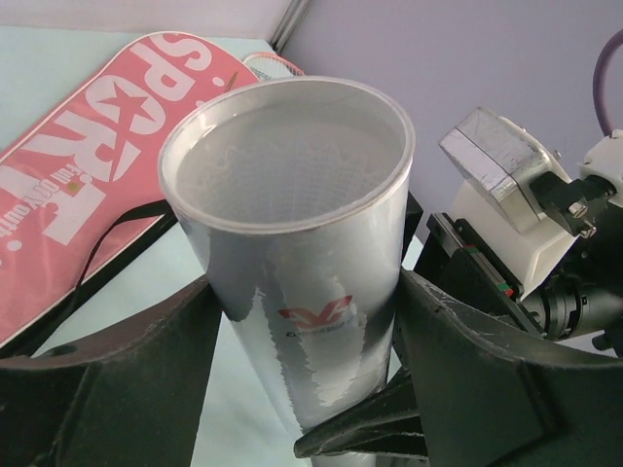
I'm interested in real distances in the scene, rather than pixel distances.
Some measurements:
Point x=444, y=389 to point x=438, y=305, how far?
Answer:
22 millimetres.
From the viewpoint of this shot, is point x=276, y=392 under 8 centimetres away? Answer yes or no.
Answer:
No.
